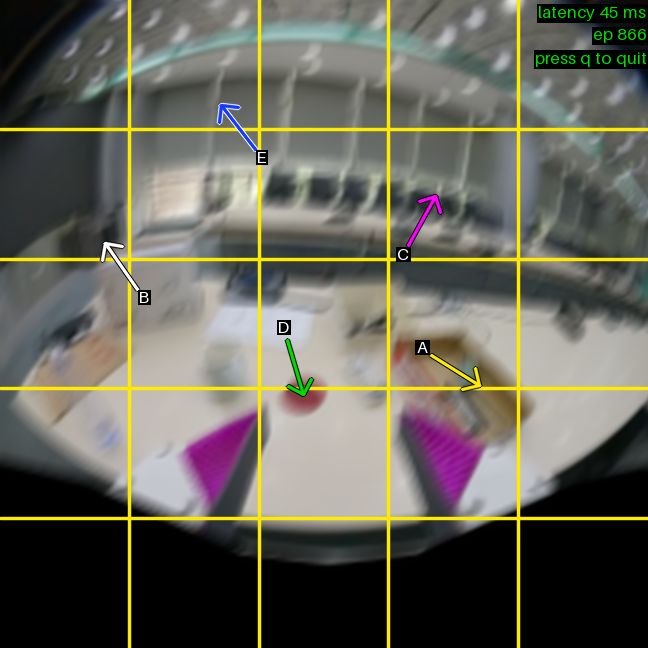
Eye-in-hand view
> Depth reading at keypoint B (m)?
Depth: 2.872 metres.
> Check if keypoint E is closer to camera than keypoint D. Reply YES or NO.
NO
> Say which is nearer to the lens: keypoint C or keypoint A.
Pretty sure it's keypoint A.
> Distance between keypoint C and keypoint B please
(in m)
It's about 6.287 metres.
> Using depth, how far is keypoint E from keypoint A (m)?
Just about 5.650 metres.
